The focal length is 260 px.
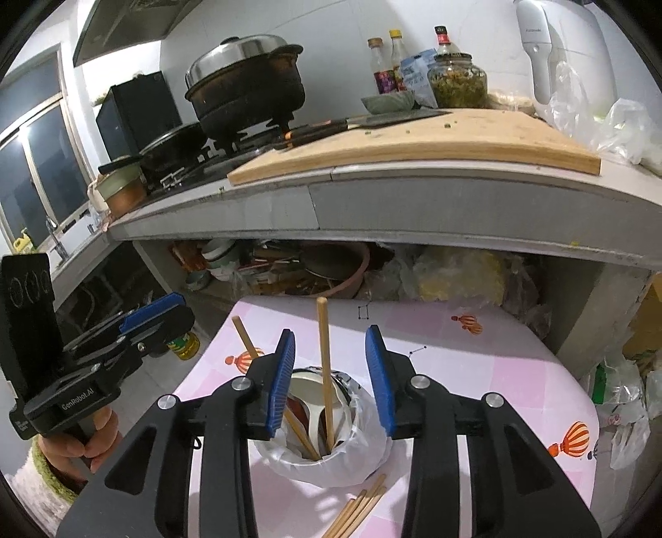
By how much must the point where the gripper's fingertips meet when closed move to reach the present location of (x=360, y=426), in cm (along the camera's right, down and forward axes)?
(2.6, 8.9, 5.2)

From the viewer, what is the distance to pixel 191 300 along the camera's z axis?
1.091m

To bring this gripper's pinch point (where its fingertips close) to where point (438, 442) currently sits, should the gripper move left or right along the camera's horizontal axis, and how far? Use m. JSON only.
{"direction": "right", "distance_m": 0.030}

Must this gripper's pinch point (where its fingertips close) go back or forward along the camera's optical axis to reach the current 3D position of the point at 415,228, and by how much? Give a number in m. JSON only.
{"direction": "forward", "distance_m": 0.109}

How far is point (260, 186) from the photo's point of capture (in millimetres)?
294

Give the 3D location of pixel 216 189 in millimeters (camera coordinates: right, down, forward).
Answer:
(-175, -131, 356)

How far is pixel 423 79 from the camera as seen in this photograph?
0.423m

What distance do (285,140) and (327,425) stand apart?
0.351 m

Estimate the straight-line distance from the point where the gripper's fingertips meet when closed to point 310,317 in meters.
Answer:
0.376

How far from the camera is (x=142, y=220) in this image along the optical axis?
54.4 centimetres

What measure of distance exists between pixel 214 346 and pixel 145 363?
3.861 ft

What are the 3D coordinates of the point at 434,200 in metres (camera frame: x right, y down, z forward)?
(0.097, -0.067, 0.210)

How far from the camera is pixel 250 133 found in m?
0.593

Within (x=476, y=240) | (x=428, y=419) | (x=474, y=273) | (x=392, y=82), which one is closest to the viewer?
(x=428, y=419)

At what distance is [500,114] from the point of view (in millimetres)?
292

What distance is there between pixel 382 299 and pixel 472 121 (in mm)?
378

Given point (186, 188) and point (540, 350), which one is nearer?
point (540, 350)

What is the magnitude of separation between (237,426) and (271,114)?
577mm

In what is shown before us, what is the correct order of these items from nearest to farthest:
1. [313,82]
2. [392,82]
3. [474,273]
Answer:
[474,273] < [392,82] < [313,82]

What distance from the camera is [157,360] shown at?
1.208 metres

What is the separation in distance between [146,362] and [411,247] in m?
1.597

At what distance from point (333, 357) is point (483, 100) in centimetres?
58.4

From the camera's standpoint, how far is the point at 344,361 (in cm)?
41.4

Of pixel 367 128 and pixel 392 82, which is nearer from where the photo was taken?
pixel 367 128

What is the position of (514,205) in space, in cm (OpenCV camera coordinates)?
(16.3, -6.0, 17.3)

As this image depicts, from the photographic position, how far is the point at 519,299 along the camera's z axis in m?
0.427

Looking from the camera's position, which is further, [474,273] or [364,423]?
[474,273]
